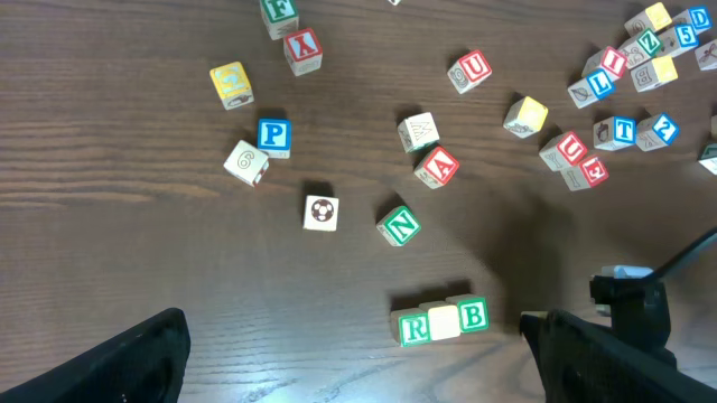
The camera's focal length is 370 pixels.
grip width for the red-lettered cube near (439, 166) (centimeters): 3.9
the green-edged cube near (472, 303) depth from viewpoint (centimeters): 35.6
